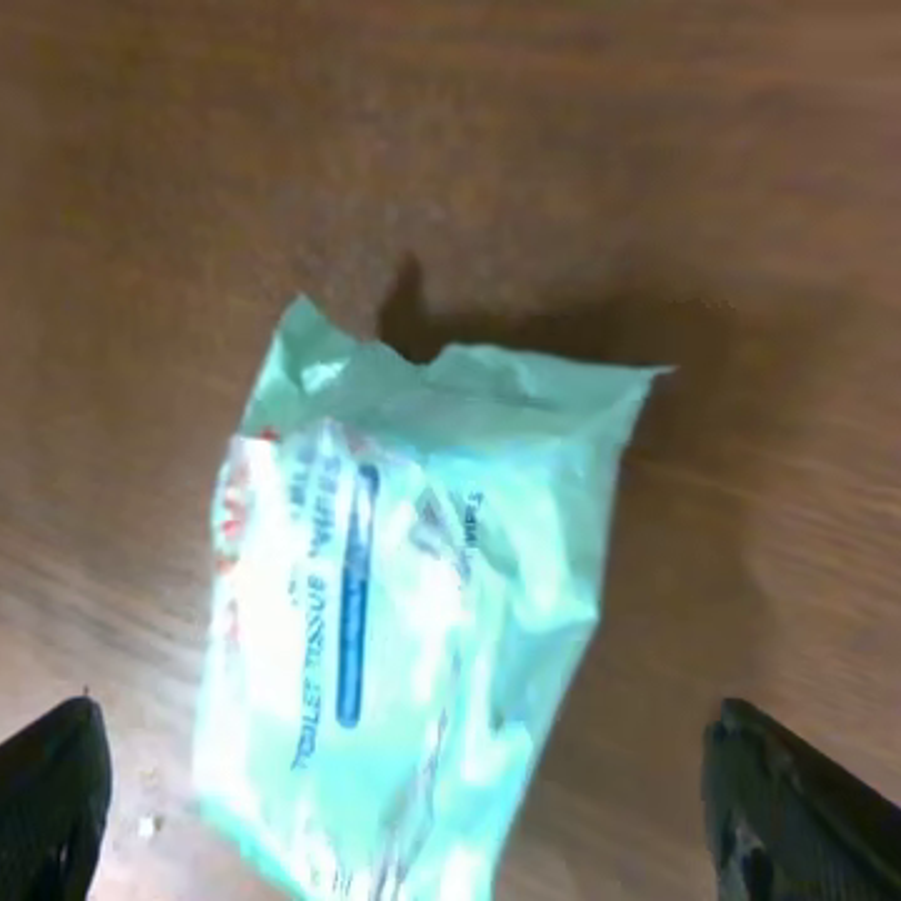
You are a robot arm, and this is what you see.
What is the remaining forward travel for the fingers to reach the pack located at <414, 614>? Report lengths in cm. 3.9 cm
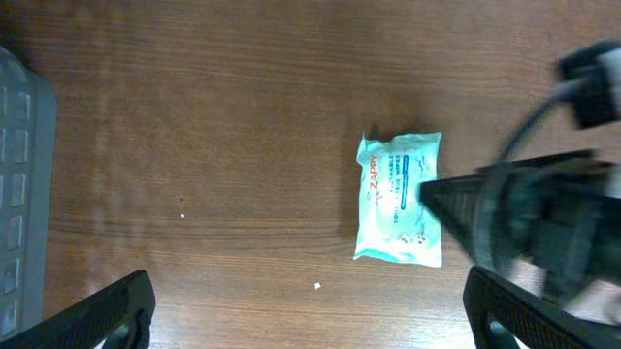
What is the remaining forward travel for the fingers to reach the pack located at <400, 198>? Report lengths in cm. 17.2 cm
